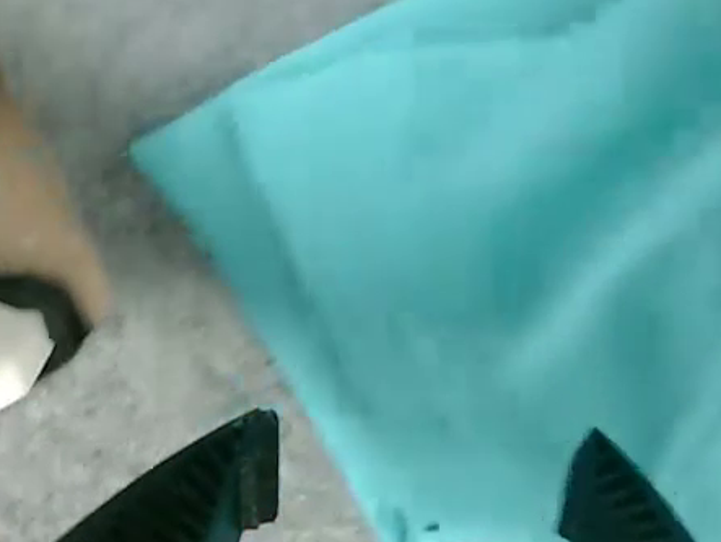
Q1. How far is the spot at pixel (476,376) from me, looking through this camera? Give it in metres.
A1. 0.152 m from the camera.

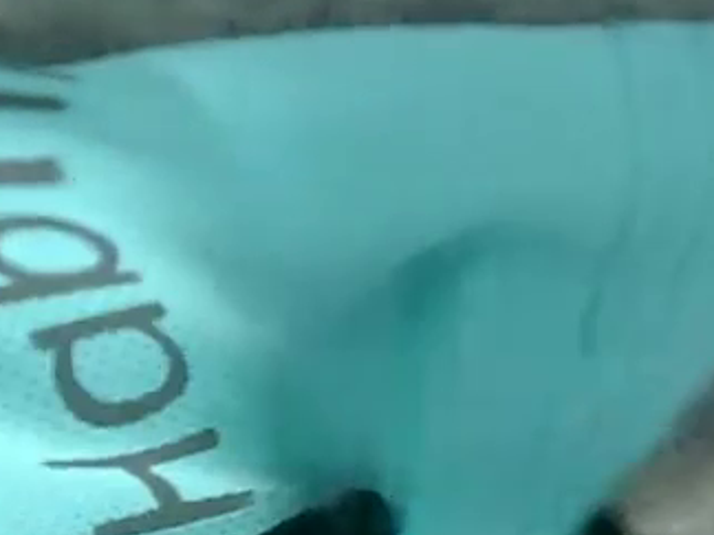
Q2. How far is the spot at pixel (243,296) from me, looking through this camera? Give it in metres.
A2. 0.106 m from the camera.

